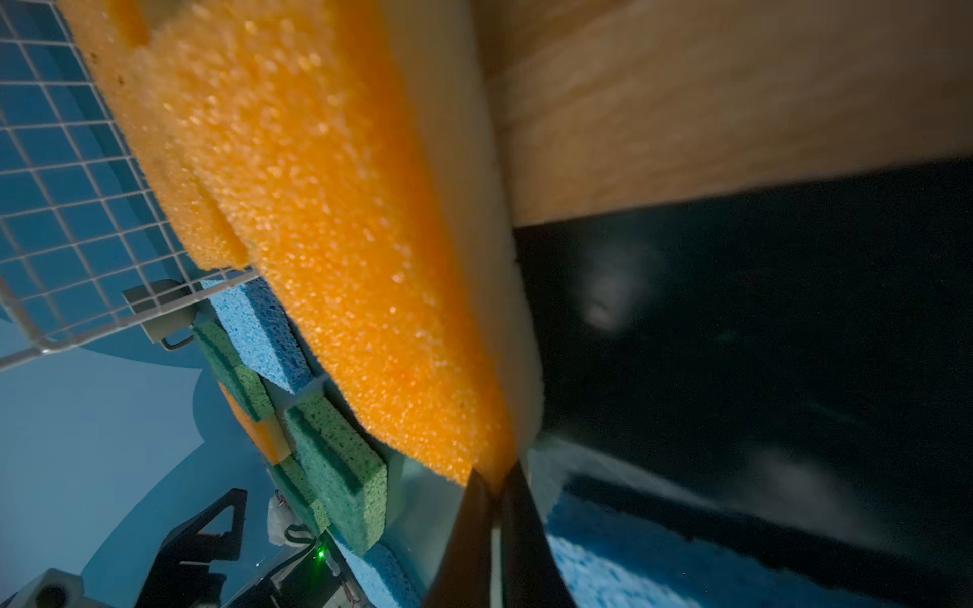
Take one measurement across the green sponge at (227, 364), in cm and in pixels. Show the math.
Real span ≈ 12.5 cm
Edges: (198, 325), (267, 416)
Apparent span = sqrt((267 - 198)^2 + (416 - 325)^2) = 114 px
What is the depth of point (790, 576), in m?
0.067
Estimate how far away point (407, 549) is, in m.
0.239
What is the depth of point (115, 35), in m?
0.092
